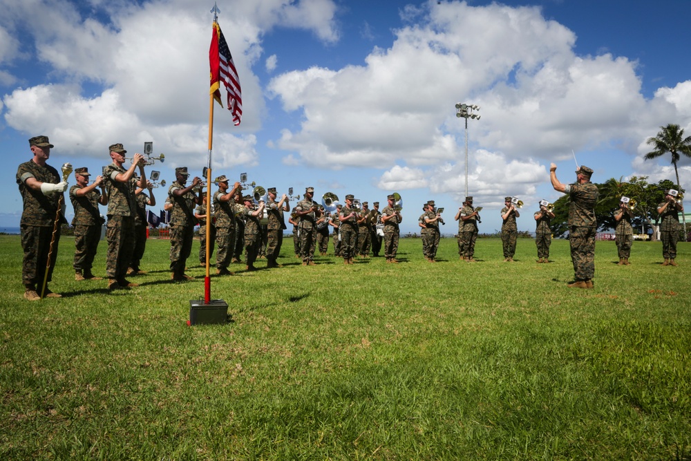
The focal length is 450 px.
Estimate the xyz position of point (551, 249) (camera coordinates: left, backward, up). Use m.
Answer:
(-13.31, -28.83, -1.25)

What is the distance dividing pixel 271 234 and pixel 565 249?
23.5 meters

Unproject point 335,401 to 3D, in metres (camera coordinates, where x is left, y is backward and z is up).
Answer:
(0.08, -3.37, -1.30)

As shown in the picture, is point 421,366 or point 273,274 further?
point 273,274

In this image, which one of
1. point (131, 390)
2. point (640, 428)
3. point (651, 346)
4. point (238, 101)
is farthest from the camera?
point (238, 101)

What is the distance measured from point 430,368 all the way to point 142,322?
12.7ft

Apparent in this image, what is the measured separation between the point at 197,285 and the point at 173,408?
6.45 m

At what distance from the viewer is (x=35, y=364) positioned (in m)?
4.12

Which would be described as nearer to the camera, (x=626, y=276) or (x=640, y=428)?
(x=640, y=428)

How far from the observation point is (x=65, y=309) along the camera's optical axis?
6484 mm

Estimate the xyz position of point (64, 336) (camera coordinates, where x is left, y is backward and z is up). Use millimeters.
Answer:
(3179, -5039, -1196)

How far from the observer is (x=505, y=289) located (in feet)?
30.4

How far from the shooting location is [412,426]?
3.04m

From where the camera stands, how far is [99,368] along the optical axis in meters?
4.03

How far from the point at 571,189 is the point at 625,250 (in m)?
9.21

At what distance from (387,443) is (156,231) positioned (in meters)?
49.1

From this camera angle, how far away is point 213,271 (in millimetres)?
12633

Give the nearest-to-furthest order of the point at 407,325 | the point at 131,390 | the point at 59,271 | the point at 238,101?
1. the point at 131,390
2. the point at 407,325
3. the point at 238,101
4. the point at 59,271

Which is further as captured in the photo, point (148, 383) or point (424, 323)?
point (424, 323)

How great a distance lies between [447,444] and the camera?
111 inches

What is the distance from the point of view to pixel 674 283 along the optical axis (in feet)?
34.4

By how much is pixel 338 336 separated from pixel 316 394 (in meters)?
1.77

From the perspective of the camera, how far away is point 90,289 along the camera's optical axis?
864cm
